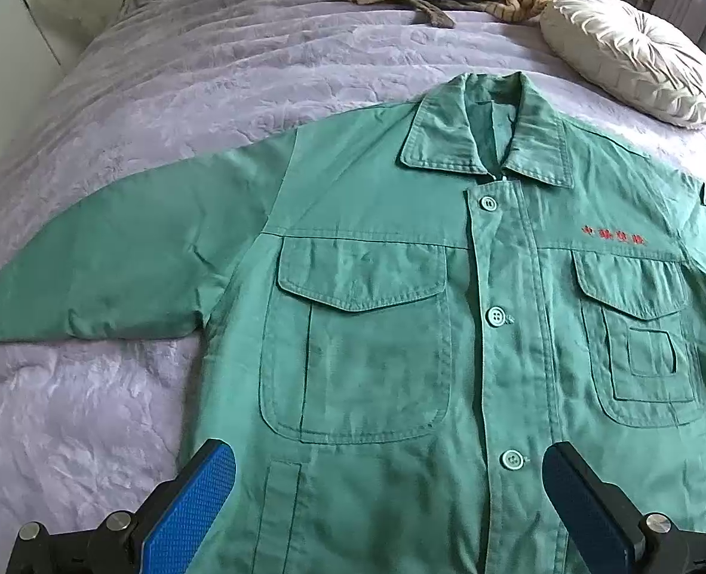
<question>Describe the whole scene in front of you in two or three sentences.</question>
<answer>A green button-up jacket with a collar and flap chest pockets is laid out on a bed with a pale purplish-grey cover. A round, pleated cream cushion sits at the upper right. My two gripper fingers, with dark casings and a blue pad visible on the left one, reach in from the bottom corners.</answer>
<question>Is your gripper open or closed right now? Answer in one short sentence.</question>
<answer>My gripper is open.</answer>
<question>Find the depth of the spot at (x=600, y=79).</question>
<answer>40.3 centimetres</answer>
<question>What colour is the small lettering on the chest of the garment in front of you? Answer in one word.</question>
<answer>Red</answer>
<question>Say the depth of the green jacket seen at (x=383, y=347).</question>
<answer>26.4 centimetres</answer>
